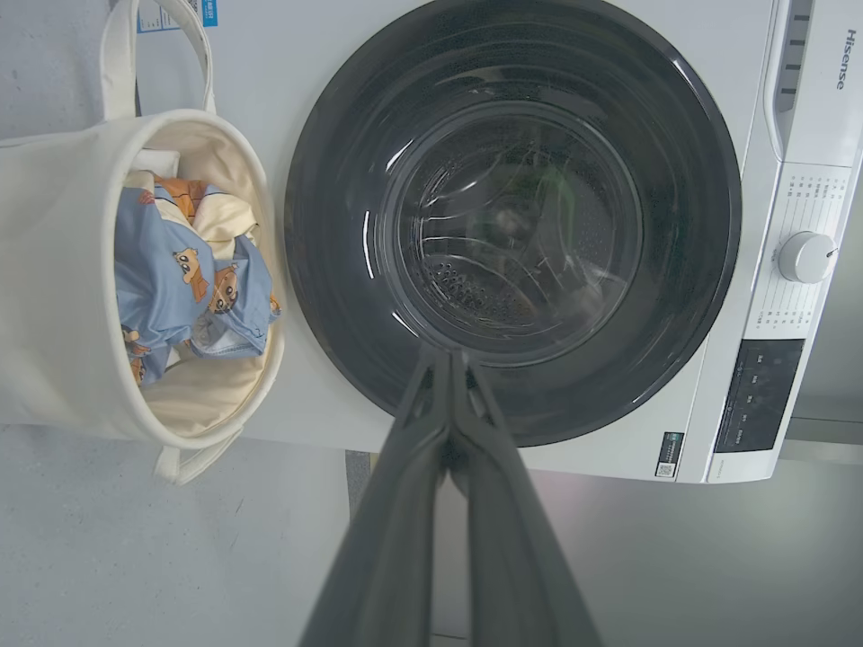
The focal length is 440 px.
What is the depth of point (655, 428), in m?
0.54
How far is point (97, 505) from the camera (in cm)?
52.1
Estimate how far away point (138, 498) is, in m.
0.58
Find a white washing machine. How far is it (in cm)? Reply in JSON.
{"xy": [577, 158], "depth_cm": 48.1}
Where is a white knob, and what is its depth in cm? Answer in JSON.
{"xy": [809, 250], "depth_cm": 45.1}
